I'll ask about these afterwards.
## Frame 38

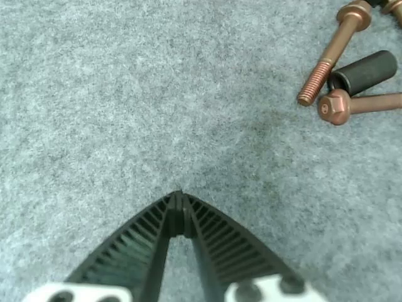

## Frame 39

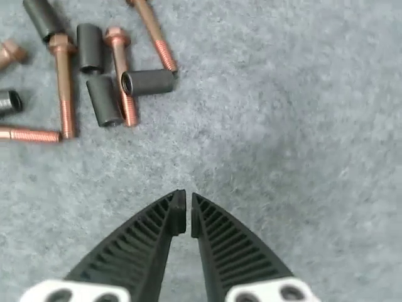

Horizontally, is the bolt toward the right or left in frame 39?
Left.

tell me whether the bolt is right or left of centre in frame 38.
Right.

